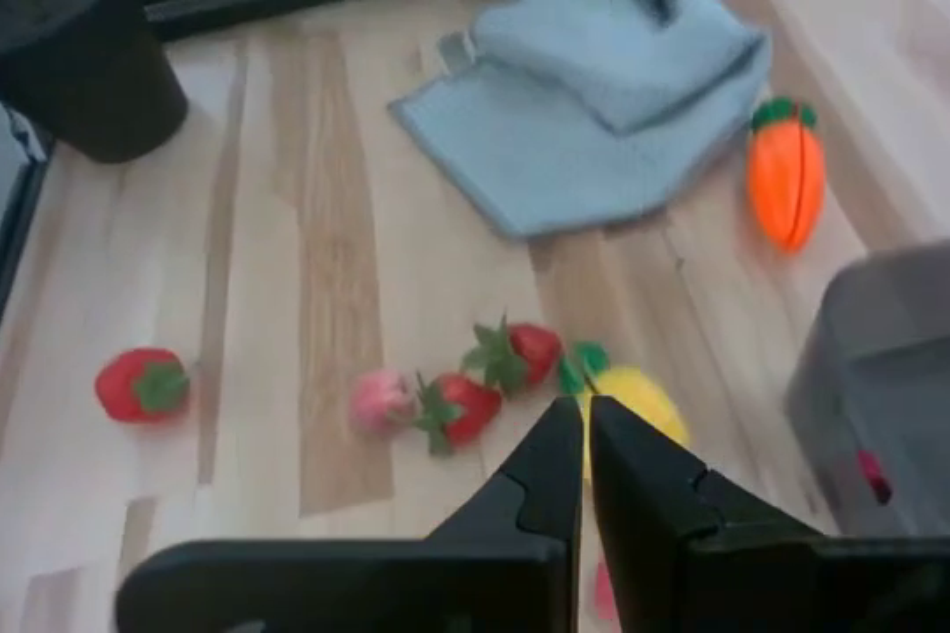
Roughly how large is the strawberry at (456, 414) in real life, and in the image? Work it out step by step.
Actual size ≈ 3.5 cm
Endpoints: (421, 414), (496, 414)
Size in the image = 496 − 421 = 75 px
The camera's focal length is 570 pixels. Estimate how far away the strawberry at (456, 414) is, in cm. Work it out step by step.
Distance from the camera = focal length × actual size / size in the image = 570 × 3.5 / 75 = 26.6 cm
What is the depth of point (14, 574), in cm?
26.9
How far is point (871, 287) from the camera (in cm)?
21.8
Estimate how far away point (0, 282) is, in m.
0.357
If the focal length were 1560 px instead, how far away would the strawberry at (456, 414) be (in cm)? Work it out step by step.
Distance from the camera = focal length × actual size / size in the image = 1560 × 3.5 / 75 = 72.8 cm
